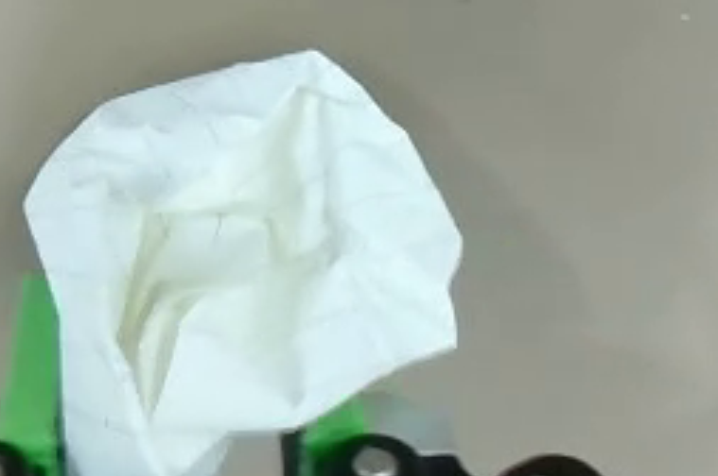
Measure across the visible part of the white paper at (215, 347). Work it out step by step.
Actual size: about 4.6 cm
Edge pixels: (62, 364), (452, 322)
Apparent size = sqrt((452 - 62)^2 + (364 - 322)^2) = 392 px
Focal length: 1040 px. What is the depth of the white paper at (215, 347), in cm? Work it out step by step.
Distance = focal length * actual size / apparent size = 1040 * 4.6 / 392 = 12.2 cm
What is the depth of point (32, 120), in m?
0.146
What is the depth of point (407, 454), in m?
0.108
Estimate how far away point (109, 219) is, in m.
0.122
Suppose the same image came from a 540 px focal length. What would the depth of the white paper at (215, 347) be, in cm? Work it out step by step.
Distance = focal length * actual size / apparent size = 540 * 4.6 / 392 = 6.3 cm
